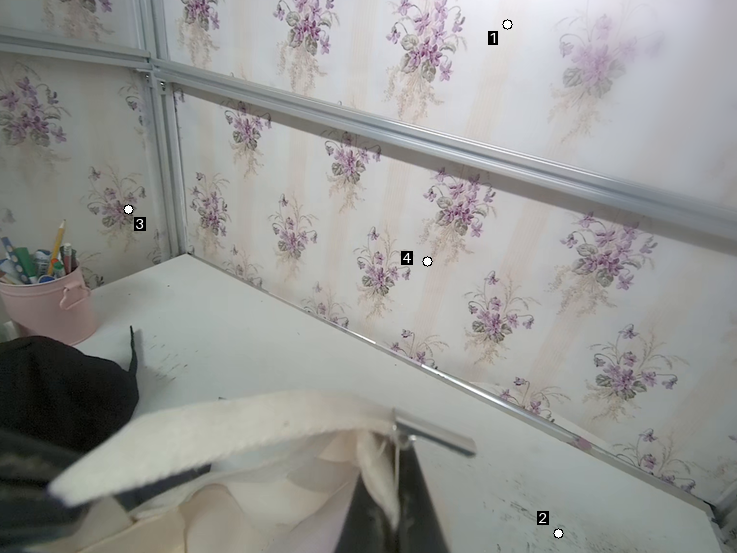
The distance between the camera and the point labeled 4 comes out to 607 mm.
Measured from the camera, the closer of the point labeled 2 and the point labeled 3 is the point labeled 2.
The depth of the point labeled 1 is 430 mm.
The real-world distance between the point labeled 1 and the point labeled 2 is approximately 640 mm.
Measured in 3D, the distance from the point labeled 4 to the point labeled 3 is 665 mm.
